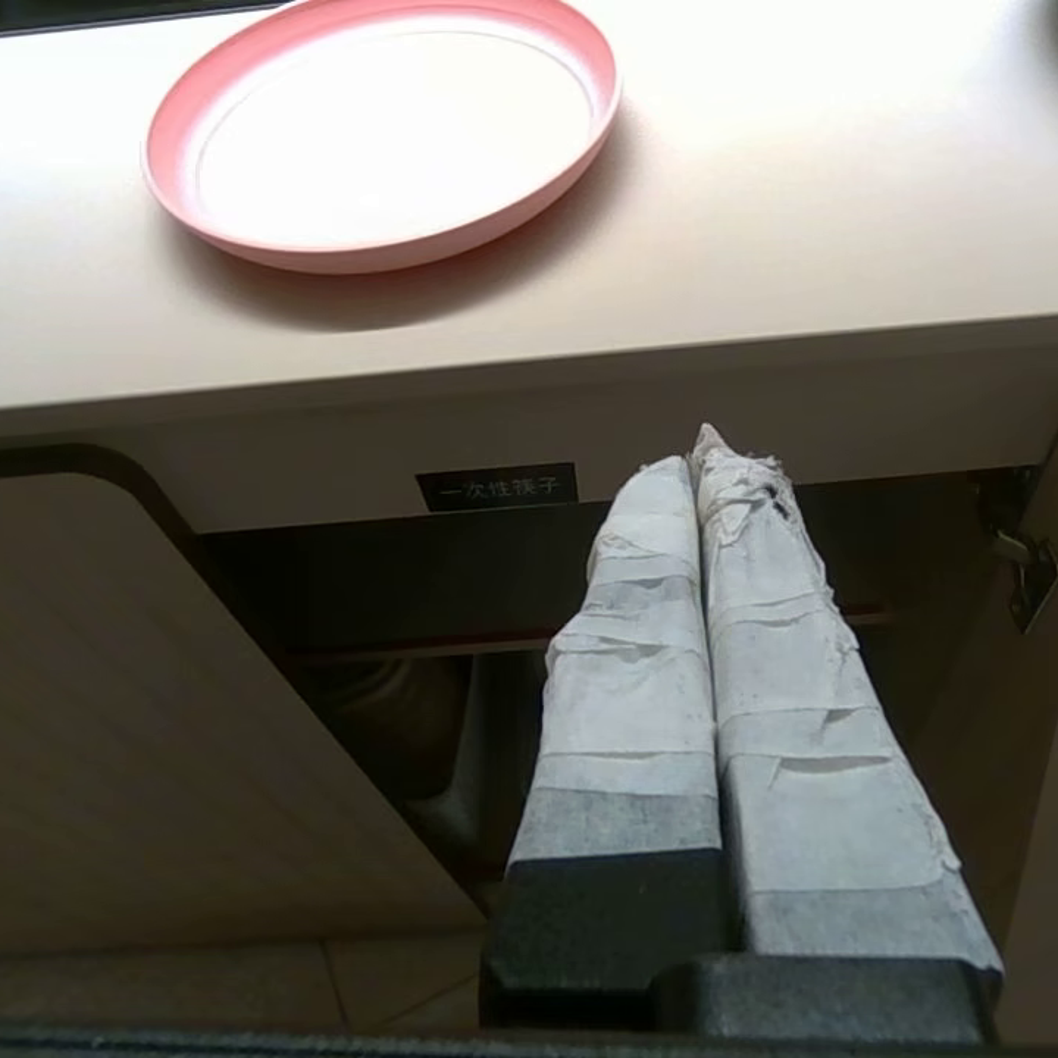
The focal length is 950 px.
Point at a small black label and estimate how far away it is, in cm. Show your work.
Location: (500, 487)
Endpoints: (421, 493), (575, 482)
Size in the image = sqrt((575 - 421)**2 + (493 - 482)**2) = 154 px
True size ~ 6.6 cm
Depth = focal length * true size / size in the image = 950 * 6.6 / 154 = 40.7 cm
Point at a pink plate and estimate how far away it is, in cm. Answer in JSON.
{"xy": [382, 127], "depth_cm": 40.4}
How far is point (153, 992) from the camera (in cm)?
110.0
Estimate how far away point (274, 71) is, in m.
0.42
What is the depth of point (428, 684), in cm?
88.9
